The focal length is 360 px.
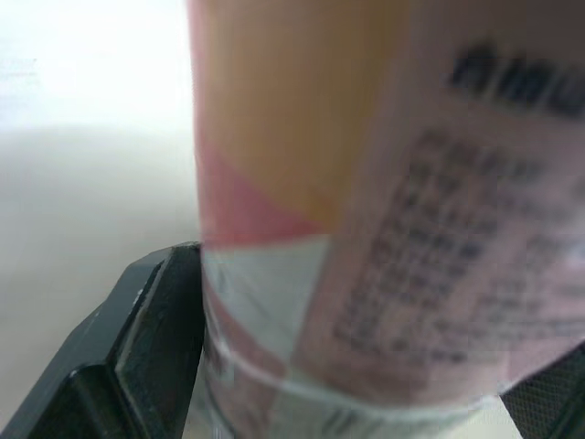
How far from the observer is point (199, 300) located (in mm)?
77

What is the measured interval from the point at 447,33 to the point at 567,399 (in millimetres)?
62

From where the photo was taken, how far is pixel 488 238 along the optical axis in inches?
1.95

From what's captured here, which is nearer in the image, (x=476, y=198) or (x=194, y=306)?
(x=476, y=198)

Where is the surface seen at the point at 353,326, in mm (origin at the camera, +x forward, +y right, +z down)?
(55, 9, 16)

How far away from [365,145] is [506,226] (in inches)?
0.89

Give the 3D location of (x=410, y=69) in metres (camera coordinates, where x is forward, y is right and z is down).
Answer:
(0.049, 0.016, -0.021)

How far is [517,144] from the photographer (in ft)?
0.151

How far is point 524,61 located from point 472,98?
0.020 m

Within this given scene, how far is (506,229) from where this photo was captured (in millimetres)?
49

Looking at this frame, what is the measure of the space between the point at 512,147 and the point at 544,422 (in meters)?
0.048

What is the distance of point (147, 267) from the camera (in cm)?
6.9

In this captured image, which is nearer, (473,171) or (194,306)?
(473,171)

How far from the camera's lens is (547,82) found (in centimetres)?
5.7

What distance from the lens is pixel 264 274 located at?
2.37 inches

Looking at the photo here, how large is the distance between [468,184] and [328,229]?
2.0 cm

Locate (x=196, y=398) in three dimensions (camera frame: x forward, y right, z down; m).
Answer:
(0.093, -0.026, 0.047)

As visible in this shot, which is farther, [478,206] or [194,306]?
[194,306]

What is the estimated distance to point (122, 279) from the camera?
0.069 m

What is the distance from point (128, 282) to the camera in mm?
66
